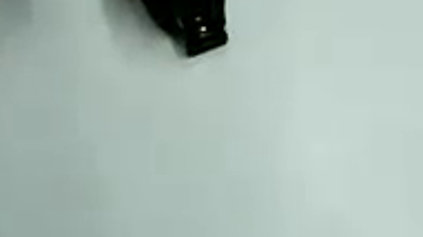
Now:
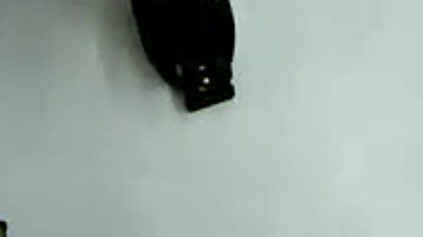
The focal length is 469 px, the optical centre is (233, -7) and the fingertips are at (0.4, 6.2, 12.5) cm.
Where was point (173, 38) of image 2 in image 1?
out of view
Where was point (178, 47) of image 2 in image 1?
[177, 2]
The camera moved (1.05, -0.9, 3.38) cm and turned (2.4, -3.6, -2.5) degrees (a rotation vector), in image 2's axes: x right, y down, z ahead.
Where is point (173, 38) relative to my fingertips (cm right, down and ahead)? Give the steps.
Match in image 1: out of view, so can't triangulate
Depth ≈ 20.9 cm
Right of the camera = (x - centre x) * depth / focal length = (173 - 233) * 20.9 / 469 = -2.7 cm
Down from the camera = (y - centre y) * depth / focal length = (38 - (-7)) * 20.9 / 469 = 2.0 cm
From the fingertips = (right, down, depth) - fingertips = (-2.7, 2.0, 20.9) - (0.4, 6.2, 12.5) = (-3.1, -4.2, 8.4) cm
If I closed now, would that point be between the fingertips? no
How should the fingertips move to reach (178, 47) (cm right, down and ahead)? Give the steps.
Match in image 1: (177, 2)
Lens distortion: small
With the camera's turn undone = (177, 2) rotated by (-2.4, 3.6, 2.5) degrees = (206, 20)
Shift in x = 206 - 178 = 28 px
Pixels from centre = 206 - 233 = -27 px
Depth = (focal length * move right - pixels from centre * move ahead) / shift = (469 * 1.05 - (-27) * 3.38) / 28 = (492.45 - (-91.26)) / 28 = 583.71 / 28 = 20.8 cm
Right of the camera = (x - centre x) * depth / focal length = (178 - 233) * 20.8 / 469 = -2.4 cm
Down from the camera = (y - centre y) * depth / focal length = (47 - (-7)) * 20.8 / 469 = 2.4 cm
From the fingertips = (right, down, depth) - fingertips = (-2.4, 2.4, 20.8) - (0.4, 6.2, 12.5) = (-2.8, -3.8, 8.3) cm
If I closed now, would that point be between the fingertips? no
